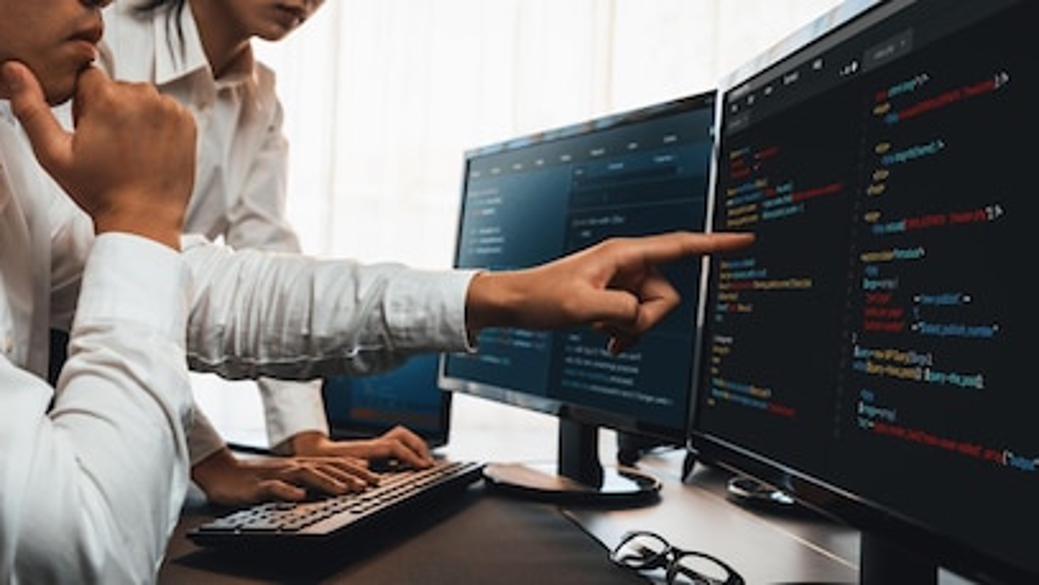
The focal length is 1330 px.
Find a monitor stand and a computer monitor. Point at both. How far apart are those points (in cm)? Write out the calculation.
Monitor stand: at (575, 476), depth: about 164.4 cm
Computer monitor: at (552, 226), depth: about 164.3 cm
Difference across the image: about 31.2 cm
Depth difference = 164.4 - 164.3 = 0.1 cm
Total distance = sqrt(difference across the image^2 + depth difference^2) = sqrt(31.2^2 + 0.1^2) = 31.2 cm
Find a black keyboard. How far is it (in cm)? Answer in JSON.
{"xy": [338, 512], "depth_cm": 127.7}
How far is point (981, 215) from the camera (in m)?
0.90
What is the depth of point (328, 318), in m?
1.40
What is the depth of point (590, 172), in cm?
159.1
